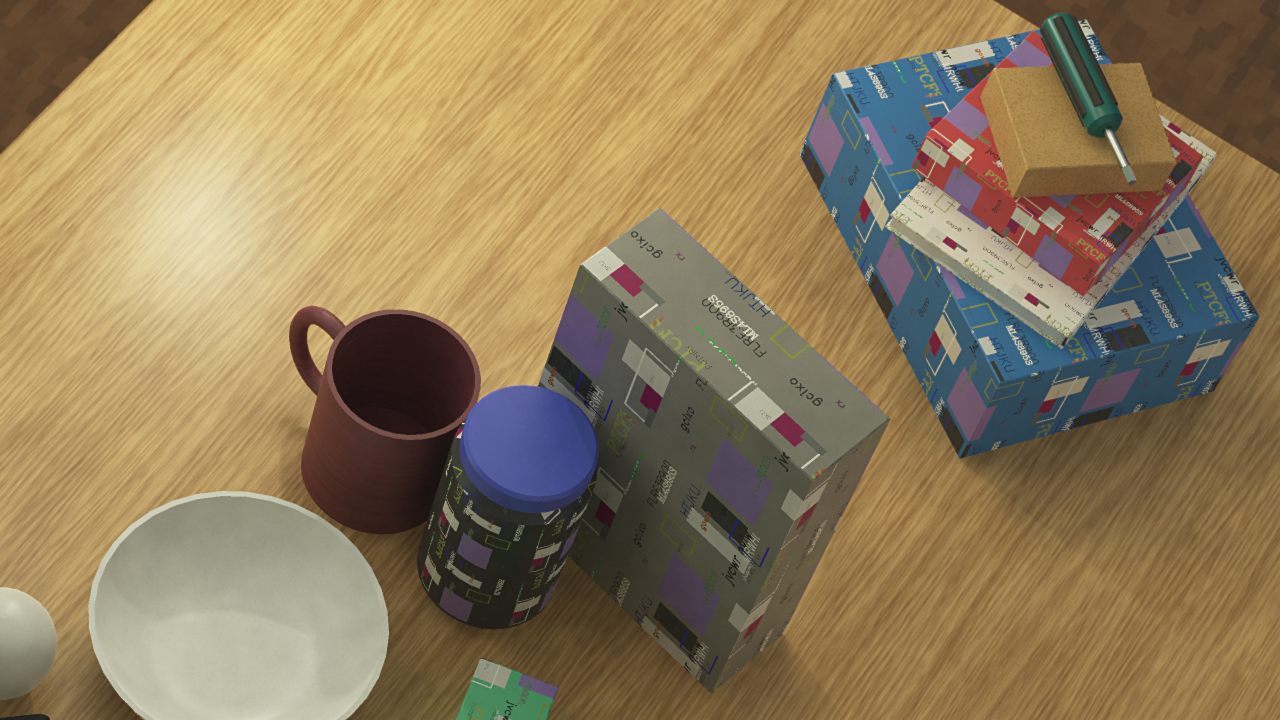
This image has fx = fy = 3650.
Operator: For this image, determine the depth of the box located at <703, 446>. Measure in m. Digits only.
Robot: 1.82
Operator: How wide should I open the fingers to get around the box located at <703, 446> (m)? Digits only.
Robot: 0.19
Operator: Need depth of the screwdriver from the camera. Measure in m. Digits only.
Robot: 2.02
